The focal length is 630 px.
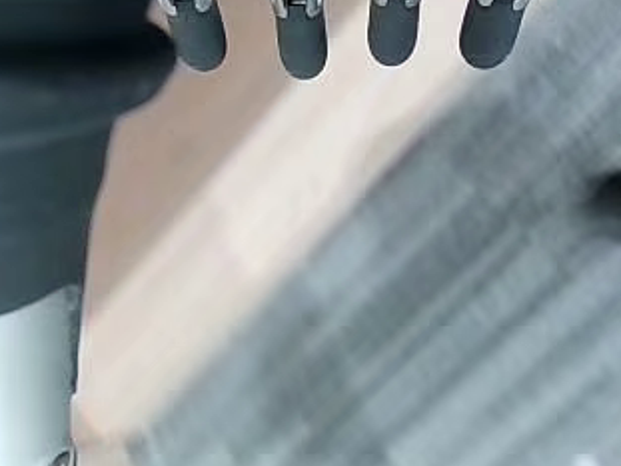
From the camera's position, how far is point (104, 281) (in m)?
0.685

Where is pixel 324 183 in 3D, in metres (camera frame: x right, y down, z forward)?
(0.013, -0.049, 0.608)

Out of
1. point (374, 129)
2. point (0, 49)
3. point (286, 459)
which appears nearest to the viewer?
point (0, 49)

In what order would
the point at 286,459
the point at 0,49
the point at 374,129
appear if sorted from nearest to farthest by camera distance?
1. the point at 0,49
2. the point at 374,129
3. the point at 286,459

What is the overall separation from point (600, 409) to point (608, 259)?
0.135m

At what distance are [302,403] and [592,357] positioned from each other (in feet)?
0.942

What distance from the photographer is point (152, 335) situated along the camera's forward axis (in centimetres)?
66.8

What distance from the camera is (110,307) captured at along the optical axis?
68.2cm

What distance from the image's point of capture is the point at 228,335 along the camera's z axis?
0.703 m

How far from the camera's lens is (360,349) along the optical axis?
0.665 meters

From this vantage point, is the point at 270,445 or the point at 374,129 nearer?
the point at 374,129

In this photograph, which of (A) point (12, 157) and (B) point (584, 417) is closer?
(A) point (12, 157)

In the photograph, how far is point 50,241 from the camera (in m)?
0.057

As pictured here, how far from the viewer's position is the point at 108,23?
0.049 meters

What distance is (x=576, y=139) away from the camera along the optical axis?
1.965 ft

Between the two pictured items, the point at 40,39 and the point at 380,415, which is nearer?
the point at 40,39

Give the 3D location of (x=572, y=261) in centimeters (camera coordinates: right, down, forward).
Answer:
(24.1, 2.5, 60.1)

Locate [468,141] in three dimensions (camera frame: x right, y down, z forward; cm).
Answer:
(15.6, -9.3, 63.1)

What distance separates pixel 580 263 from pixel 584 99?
152 mm

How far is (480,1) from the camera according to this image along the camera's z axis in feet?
0.520

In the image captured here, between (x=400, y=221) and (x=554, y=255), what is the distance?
147mm

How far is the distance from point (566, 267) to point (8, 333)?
0.604 meters

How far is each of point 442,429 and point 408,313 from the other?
115 mm
